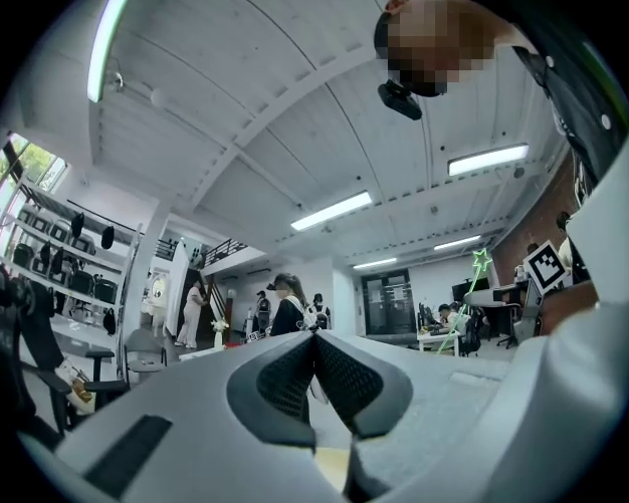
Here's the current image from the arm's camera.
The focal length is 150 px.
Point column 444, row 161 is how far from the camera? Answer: About 60.0 in.
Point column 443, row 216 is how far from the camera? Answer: About 105.6 in.
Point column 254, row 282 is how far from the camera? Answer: About 218.1 in.
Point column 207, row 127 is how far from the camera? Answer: About 46.9 in.
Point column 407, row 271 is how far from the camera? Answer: About 209.4 in.
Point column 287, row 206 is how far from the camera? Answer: About 102.2 in.
